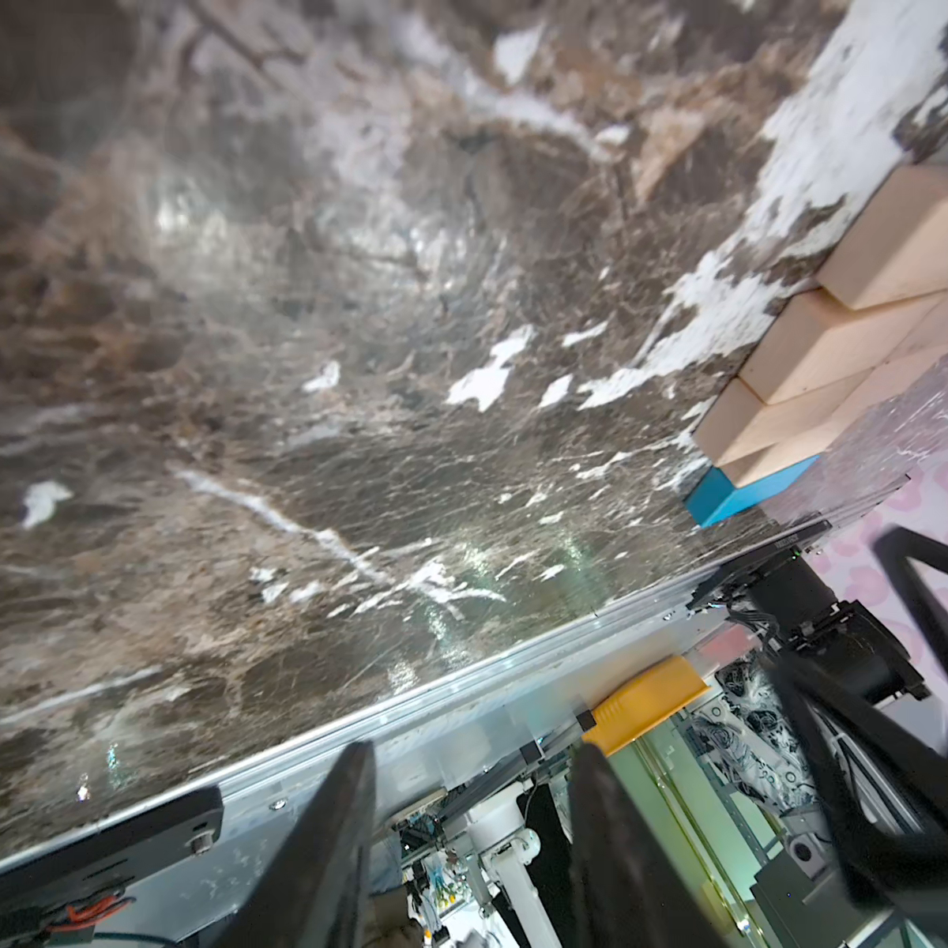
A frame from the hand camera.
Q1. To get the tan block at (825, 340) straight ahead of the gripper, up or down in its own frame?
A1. up

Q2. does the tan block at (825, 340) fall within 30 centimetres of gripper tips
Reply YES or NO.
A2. YES

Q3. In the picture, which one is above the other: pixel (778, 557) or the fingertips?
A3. pixel (778, 557)

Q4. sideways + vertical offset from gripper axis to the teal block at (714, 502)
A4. 10.9 centimetres right, 3.1 centimetres down

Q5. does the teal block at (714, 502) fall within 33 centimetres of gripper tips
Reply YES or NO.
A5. YES

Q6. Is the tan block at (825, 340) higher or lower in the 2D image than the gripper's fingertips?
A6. higher

